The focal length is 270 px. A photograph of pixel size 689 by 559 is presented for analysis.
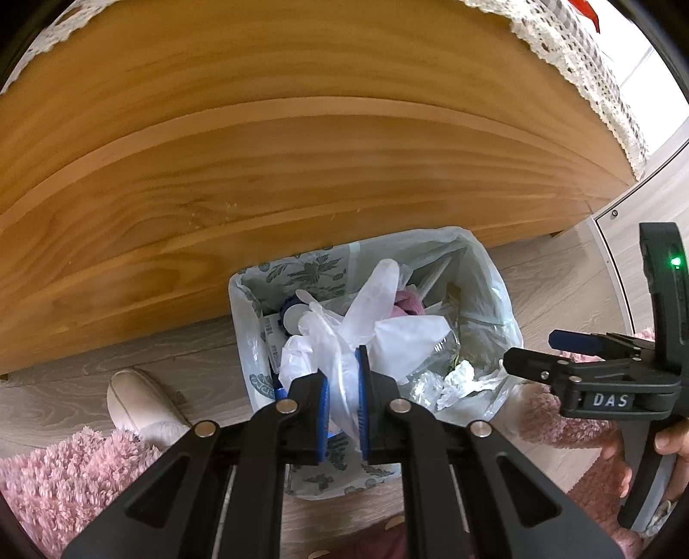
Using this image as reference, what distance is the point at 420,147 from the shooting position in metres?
0.129

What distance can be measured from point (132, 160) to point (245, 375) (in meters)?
0.169

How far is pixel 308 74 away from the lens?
71mm

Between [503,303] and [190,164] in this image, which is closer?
[190,164]

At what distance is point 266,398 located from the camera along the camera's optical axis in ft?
0.606

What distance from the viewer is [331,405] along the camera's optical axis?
110 millimetres

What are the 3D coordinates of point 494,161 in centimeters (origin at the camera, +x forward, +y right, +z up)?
(15.8, 11.5, 9.6)

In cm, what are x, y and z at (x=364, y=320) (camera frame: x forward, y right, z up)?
(13.5, 1.1, -1.6)

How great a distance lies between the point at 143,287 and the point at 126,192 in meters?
0.111

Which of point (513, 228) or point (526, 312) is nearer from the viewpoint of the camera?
point (513, 228)

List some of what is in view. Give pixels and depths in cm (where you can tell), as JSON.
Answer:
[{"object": "crumpled white tissue", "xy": [457, 379], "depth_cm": 26.2}, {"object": "pale plastic bag", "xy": [495, 293], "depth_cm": 25.2}, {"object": "crumpled clear plastic glove", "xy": [370, 310]}]

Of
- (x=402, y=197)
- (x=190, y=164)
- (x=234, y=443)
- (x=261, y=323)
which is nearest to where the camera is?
(x=234, y=443)

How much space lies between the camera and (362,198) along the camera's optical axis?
0.539ft

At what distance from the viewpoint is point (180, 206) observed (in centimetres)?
11.1

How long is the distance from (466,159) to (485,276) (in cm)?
14.9

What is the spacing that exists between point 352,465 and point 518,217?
0.376 meters

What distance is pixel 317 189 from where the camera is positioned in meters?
0.141

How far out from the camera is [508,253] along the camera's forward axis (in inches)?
21.90
